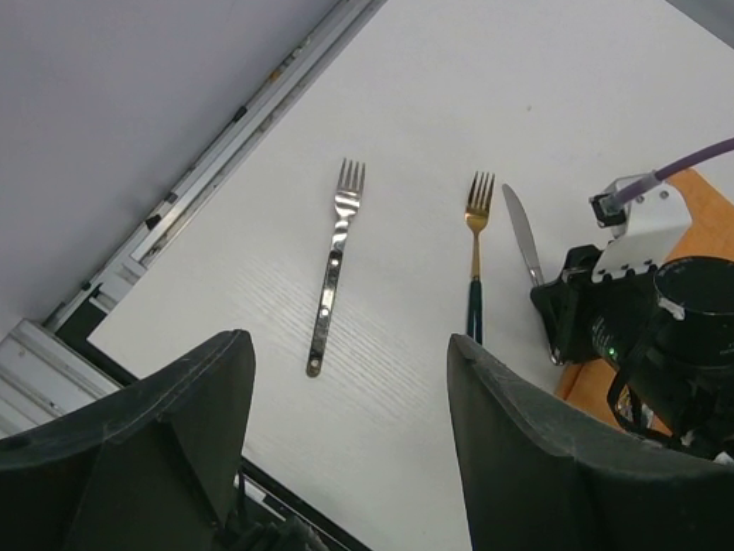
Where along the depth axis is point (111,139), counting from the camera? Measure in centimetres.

41.6 centimetres.

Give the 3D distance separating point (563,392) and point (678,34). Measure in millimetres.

459 millimetres.

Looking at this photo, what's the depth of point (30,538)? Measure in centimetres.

5.7 centimetres.

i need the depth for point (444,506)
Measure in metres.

0.479 metres.

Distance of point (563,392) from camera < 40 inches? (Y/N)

Y.

